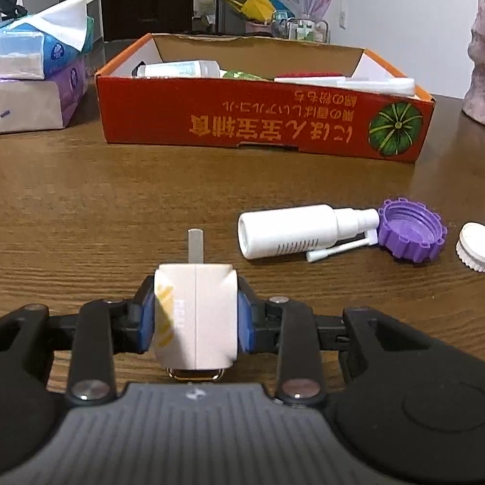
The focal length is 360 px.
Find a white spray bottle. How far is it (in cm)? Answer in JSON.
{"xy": [300, 230], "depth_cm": 21.1}
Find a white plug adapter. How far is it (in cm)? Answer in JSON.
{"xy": [197, 317], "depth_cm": 12.7}
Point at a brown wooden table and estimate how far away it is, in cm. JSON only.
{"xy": [54, 211], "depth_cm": 26.4}
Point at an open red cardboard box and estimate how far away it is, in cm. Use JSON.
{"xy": [262, 119], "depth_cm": 31.9}
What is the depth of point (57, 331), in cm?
9.3
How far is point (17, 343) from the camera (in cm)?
7.2
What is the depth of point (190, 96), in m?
0.312
